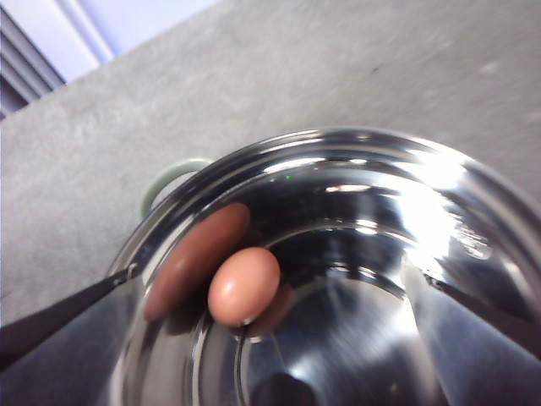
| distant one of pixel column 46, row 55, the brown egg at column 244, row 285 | pixel column 46, row 55 |
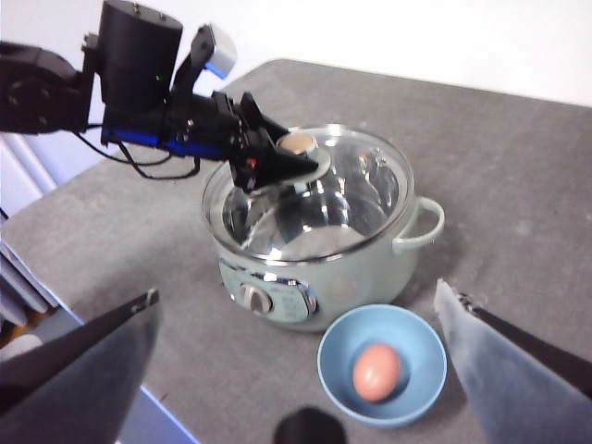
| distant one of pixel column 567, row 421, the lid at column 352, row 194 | the lid at column 352, row 194 |
